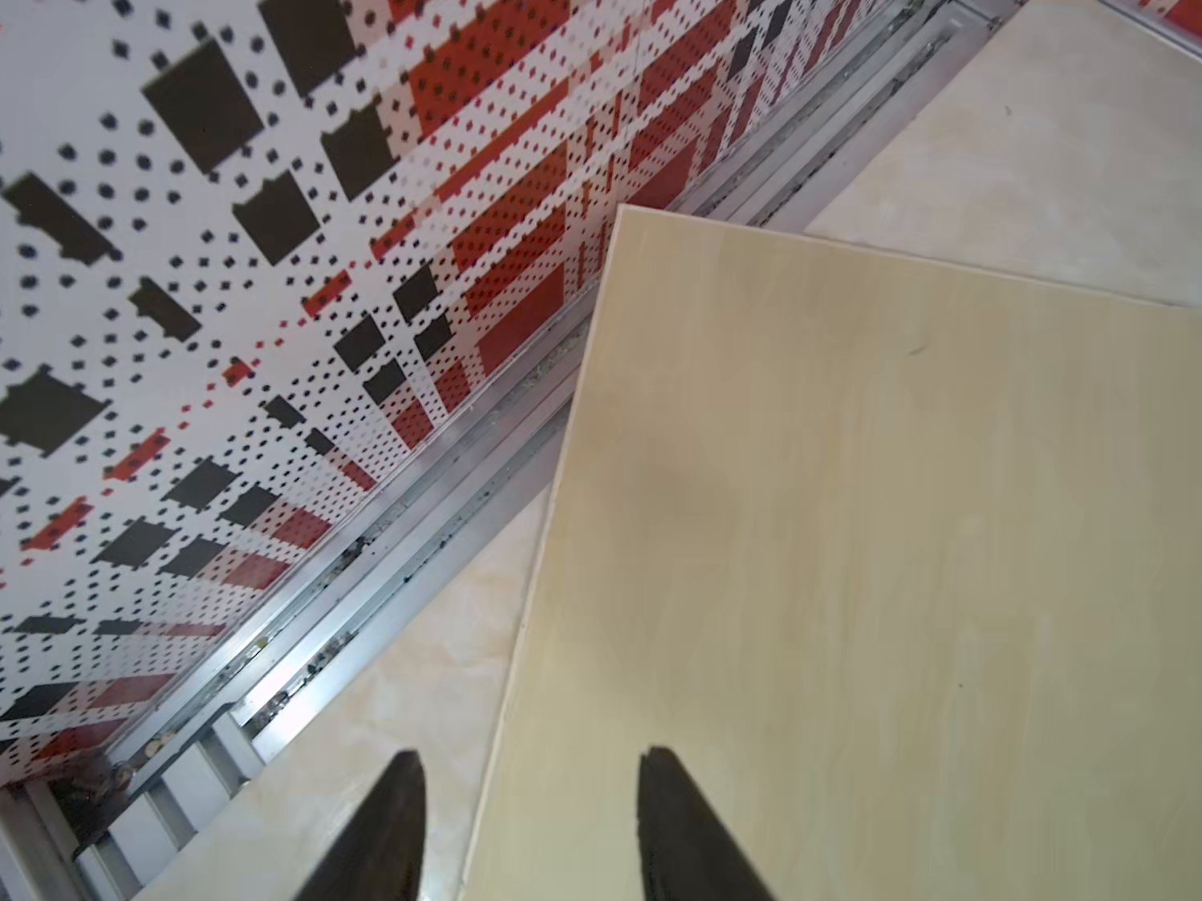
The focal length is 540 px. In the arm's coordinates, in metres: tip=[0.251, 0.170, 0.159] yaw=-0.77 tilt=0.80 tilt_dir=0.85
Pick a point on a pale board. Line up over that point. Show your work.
Pale board: at (919, 583)
Going straight down, the gripper lands at: (544, 716)
Offset right in the image: about 0.167 m
Offset up in the image: about 0.052 m
Image right, in the arm's axes = (cos(yaw), sin(yaw)) = (cos(-0.77), sin(-0.77)) = (0.718, -0.696)
Image up, in the arm's axes = (-sin(yaw), cos(yaw)) = (0.696, 0.718)
Move = offset right * image right + offset up * image up = 0.167 * (0.718, -0.696) + 0.052 * (0.696, 0.718) = (0.156, -0.079) m
Target = tip + move = (0.251, 0.170) + (0.156, -0.079) = (0.407, 0.091) m
Distance to move = sqrt(0.156^2 + (-0.079)^2) = 0.175 m
Already lined up (within 0.02 m)? 0.175 >= 0.02, so no
